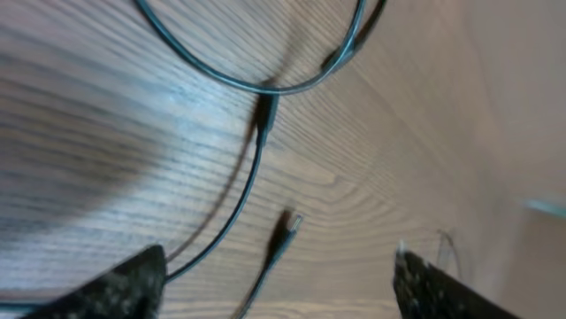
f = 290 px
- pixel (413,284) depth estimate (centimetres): 8.1
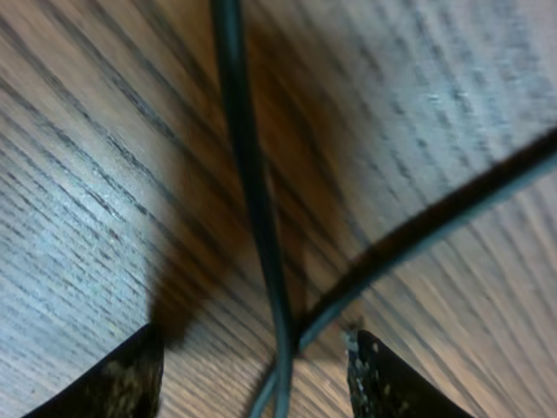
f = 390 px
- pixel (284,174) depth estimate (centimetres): 7.4
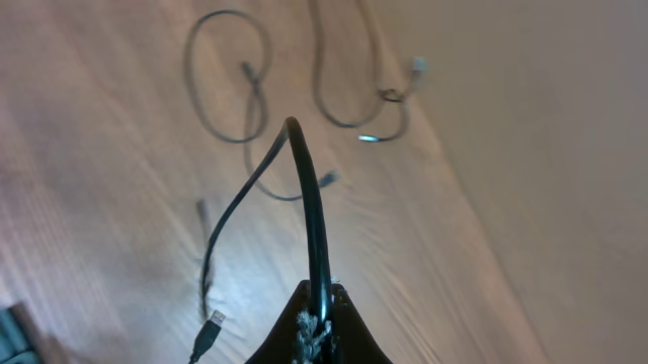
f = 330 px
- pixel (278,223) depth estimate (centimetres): 53.6
